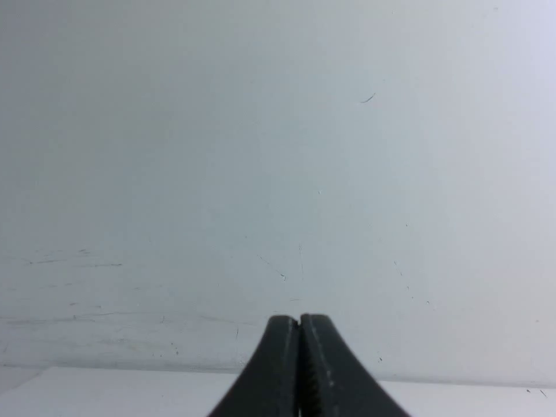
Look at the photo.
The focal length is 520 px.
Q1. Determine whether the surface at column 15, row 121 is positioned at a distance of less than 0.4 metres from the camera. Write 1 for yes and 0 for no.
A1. 0

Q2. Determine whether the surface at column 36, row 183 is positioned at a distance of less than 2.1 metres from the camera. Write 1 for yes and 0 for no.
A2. 1

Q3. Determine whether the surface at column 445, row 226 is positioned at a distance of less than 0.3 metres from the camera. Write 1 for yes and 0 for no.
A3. 0

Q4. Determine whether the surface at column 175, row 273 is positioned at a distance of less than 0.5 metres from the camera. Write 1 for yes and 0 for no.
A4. 0

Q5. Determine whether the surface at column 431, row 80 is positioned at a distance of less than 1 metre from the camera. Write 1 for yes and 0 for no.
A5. 1

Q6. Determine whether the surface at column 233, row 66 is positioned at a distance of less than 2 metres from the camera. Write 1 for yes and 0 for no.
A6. 1

